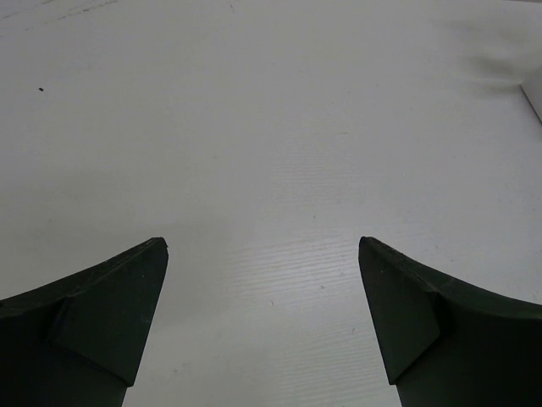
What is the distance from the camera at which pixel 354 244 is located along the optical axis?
1.058ft

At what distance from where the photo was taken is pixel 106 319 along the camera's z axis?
9.6 cm

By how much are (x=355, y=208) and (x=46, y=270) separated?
0.281 meters

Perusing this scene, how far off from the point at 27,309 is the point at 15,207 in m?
0.268

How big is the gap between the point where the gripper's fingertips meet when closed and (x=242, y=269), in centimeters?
14.9

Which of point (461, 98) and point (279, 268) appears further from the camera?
point (461, 98)

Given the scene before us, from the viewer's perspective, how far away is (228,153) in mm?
339

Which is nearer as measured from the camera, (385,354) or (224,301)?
(385,354)

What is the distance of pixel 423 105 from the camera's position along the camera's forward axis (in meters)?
0.423

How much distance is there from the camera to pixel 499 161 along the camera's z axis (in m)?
0.405

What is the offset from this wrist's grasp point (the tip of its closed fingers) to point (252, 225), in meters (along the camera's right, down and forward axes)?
(-0.013, 0.000, 0.162)

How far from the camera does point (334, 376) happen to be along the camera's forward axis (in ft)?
0.881

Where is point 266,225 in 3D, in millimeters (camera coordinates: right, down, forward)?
(-7, 17, 314)

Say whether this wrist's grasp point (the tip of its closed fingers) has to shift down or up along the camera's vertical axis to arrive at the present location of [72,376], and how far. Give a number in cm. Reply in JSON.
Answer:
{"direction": "down", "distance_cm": 2.5}

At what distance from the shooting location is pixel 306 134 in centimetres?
36.8

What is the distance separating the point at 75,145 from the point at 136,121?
6.1 cm

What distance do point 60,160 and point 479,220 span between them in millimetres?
432

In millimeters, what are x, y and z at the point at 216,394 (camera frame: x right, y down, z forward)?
(-43, 141, 248)

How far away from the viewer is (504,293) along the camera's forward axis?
12.94 inches

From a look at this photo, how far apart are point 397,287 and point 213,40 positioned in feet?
1.298

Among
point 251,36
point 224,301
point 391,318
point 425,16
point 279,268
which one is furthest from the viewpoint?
point 425,16

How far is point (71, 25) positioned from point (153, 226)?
0.269m

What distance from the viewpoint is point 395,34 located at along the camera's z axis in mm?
476

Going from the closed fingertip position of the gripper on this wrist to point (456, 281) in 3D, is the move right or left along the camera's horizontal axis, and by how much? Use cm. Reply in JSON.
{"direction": "right", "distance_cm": 5.7}

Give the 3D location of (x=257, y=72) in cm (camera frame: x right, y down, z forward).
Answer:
(-1.9, -16.2, 39.4)

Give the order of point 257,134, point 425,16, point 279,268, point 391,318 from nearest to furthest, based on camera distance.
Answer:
point 391,318 → point 279,268 → point 257,134 → point 425,16
